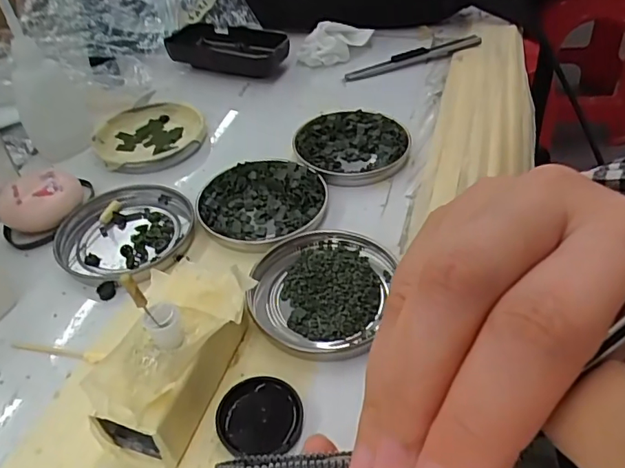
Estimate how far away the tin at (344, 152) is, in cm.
36.1
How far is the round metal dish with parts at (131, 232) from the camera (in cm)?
31.4
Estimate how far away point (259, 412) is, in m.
0.220
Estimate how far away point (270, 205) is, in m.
0.320
